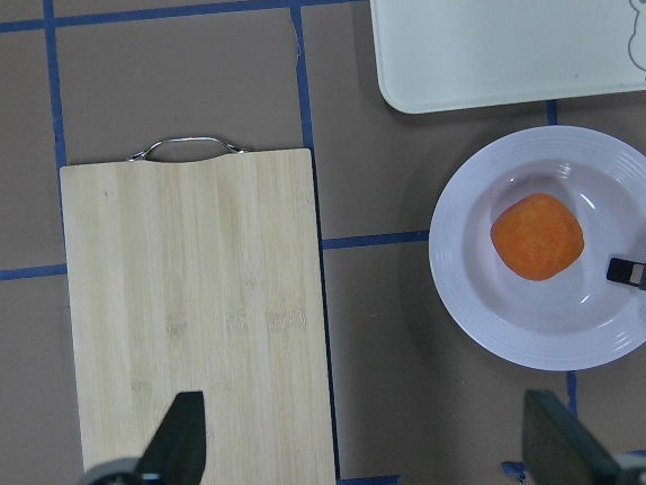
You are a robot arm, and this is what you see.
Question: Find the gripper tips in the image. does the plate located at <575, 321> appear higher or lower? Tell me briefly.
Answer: The plate located at <575, 321> is higher in the image.

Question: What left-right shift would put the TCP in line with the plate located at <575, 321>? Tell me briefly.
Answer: Roughly 0.233m to the right for the plate located at <575, 321>.

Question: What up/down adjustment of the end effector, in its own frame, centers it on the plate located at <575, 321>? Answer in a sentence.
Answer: In gripper coordinates, the vertical correction needed to align with the plate located at <575, 321> is 0.082m down.

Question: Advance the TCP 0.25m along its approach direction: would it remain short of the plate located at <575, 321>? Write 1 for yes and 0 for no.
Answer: 1

